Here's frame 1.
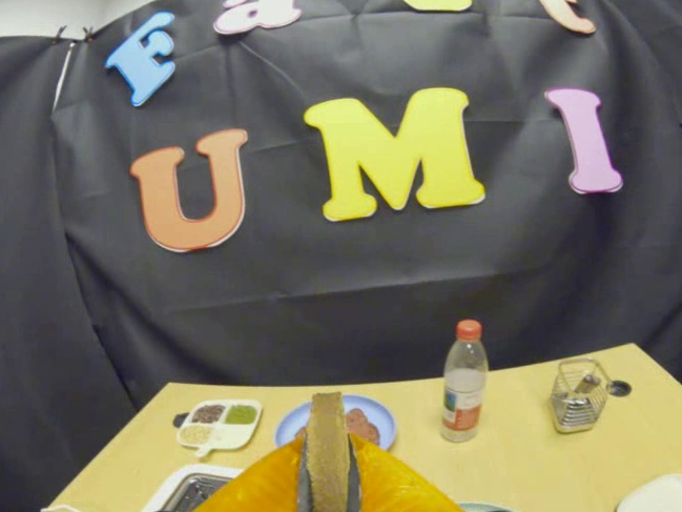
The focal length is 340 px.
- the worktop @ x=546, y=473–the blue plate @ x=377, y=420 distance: 316 mm.
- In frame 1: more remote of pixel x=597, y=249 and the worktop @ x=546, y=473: Pixel x=597, y=249.
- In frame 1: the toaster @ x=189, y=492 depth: 235 mm.
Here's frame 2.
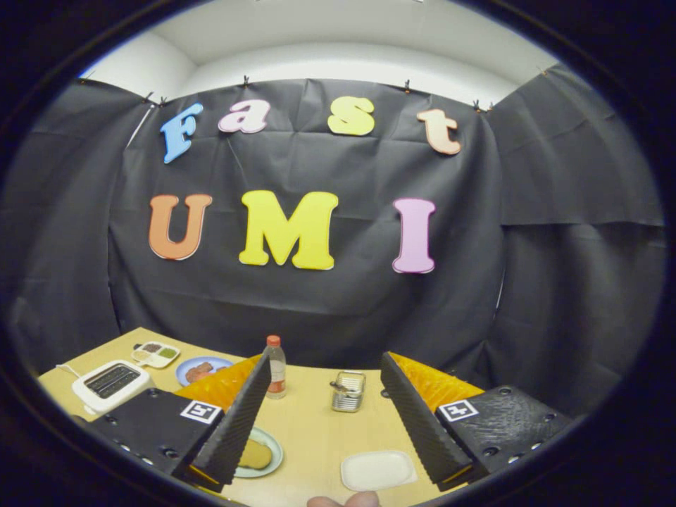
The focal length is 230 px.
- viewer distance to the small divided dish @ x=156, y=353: 519 mm.
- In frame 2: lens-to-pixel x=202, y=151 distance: 780 mm.
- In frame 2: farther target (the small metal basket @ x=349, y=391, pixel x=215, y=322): Pixel x=215, y=322.
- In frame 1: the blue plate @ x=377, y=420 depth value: 521 mm.
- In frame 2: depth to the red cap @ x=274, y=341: 486 mm.
